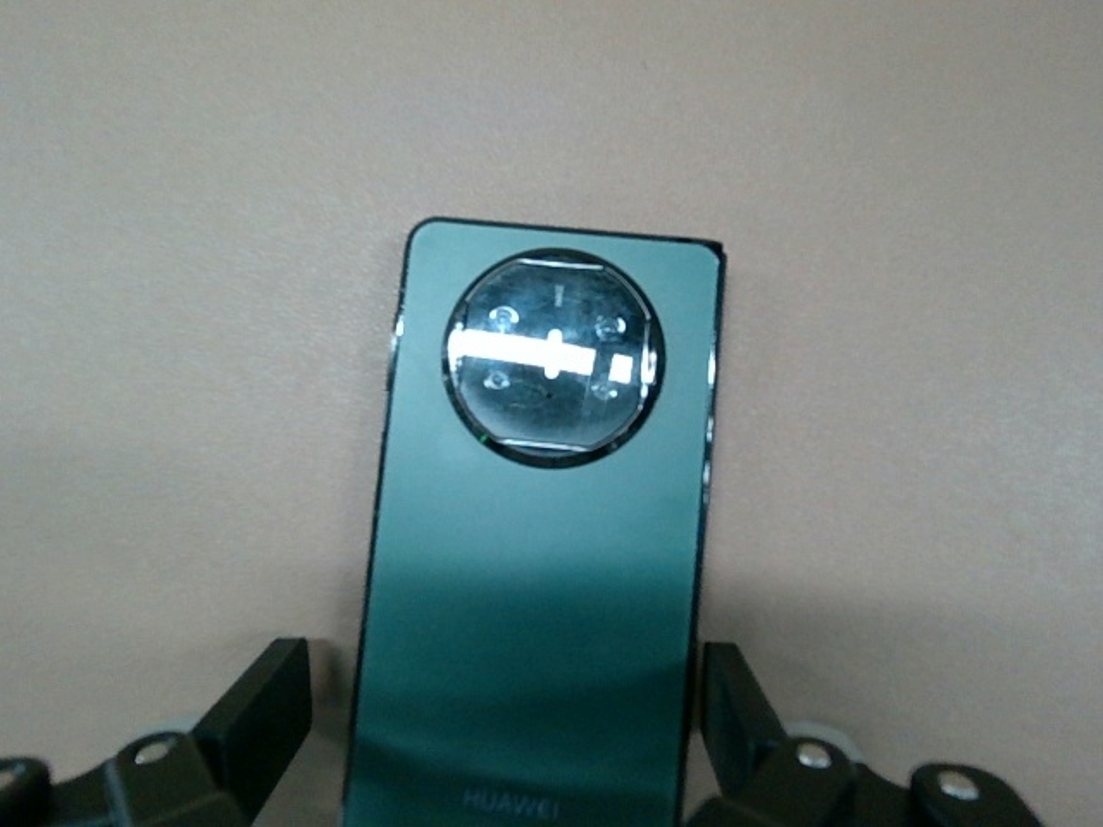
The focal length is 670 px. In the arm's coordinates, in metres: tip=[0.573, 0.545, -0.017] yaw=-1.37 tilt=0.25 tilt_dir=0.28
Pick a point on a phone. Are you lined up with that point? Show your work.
Phone: pixel (535, 569)
Where the gripper would land: (511, 658)
Gap right in the image ≈ 0.007 m
Gap up in the image ≈ 0.024 m
Image right, in the arm's axes = (cos(yaw), sin(yaw)) = (cos(-1.37), sin(-1.37)) = (0.199, -0.980)
Image up, in the arm's axes = (-sin(yaw), cos(yaw)) = (0.980, 0.199)
Move = gap right × image right + gap up × image up = 0.007 × (0.199, -0.980) + 0.024 × (0.980, 0.199) = (0.025, -0.002) m
New position = tip + move = (0.573, 0.545) + (0.025, -0.002) = (0.598, 0.543) m
Length of the move = √(0.025² + (-0.002)²) = 0.025 m
Lined up (within 0.02 m)? 0.025 ≥ 0.02, so no
